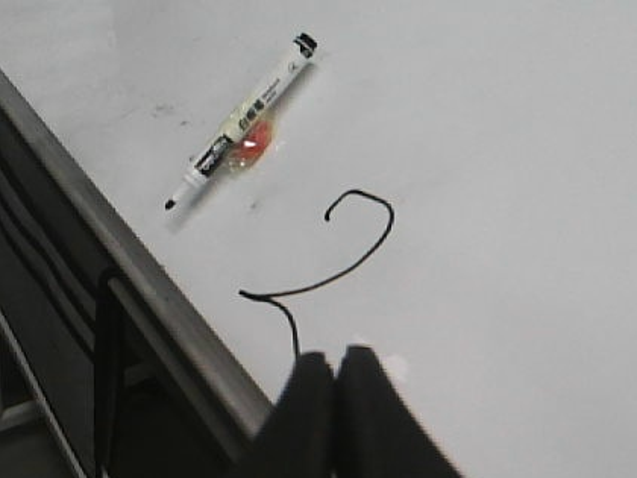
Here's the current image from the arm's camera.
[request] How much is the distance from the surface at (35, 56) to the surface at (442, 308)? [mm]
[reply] ~455 mm.
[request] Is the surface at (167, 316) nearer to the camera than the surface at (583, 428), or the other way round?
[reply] The surface at (583, 428).
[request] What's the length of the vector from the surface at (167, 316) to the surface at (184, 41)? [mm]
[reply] ~217 mm.
